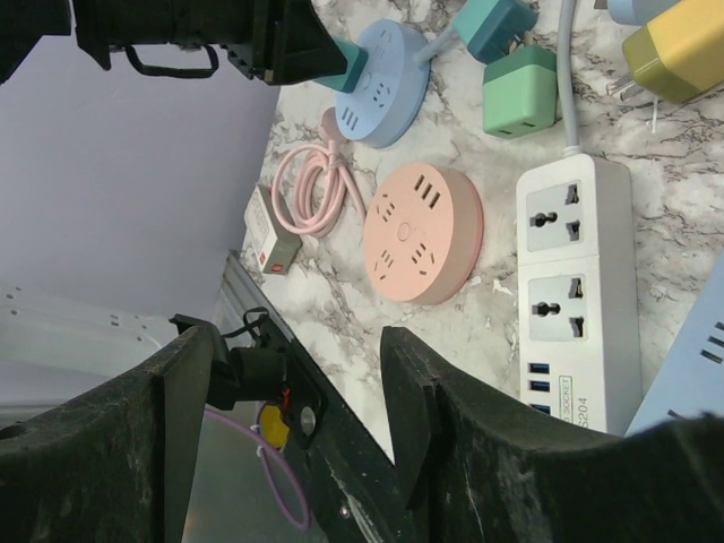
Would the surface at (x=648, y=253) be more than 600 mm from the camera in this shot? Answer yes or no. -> no
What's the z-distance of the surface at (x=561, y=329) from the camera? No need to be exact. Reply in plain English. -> The surface at (x=561, y=329) has a depth from the camera of 264 mm.
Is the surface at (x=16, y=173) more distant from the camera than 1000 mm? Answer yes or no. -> no
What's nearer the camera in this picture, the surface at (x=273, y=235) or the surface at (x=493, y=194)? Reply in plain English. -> Between the surface at (x=273, y=235) and the surface at (x=493, y=194), the lens is nearest to the surface at (x=493, y=194).
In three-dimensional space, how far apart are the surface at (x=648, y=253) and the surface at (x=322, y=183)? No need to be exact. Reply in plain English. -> The 3D distance between the surface at (x=648, y=253) and the surface at (x=322, y=183) comes to 363 mm.
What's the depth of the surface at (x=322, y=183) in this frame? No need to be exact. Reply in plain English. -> The z-distance from the camera to the surface at (x=322, y=183) is 557 mm.
